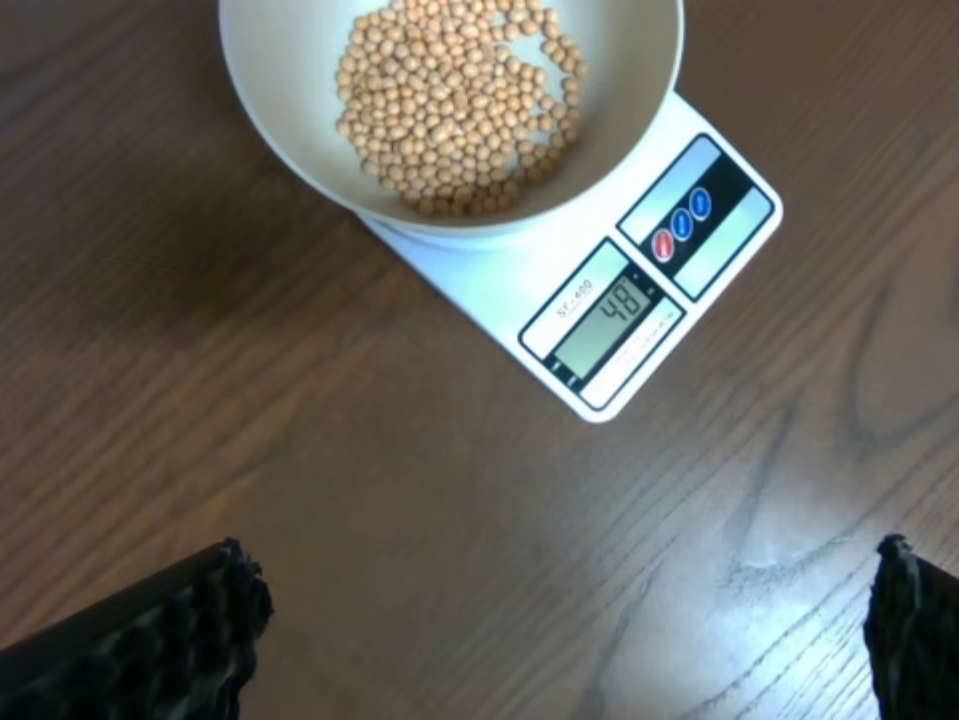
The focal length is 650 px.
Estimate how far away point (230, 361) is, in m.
0.32
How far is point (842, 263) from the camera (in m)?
0.35
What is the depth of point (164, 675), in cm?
7.8
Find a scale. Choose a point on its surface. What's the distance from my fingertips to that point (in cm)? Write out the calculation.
Where the fingertips would meet: pixel (564, 591), depth ~ 9.5 cm
Scale: pixel (592, 293), depth ~ 31.4 cm
Forward = object depth - fingertip depth = 31.4 - 9.5 = 21.9 cm
Right of the fingertips ~ 1.1 cm
Down from the fingertips ~ -6.7 cm
Distance = sqrt(forward**2 + right**2 + down**2) = sqrt(21.9**2 + 1.1**2 + (-6.7)**2) = 22.9 cm
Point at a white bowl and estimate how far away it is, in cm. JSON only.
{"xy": [284, 37], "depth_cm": 25.3}
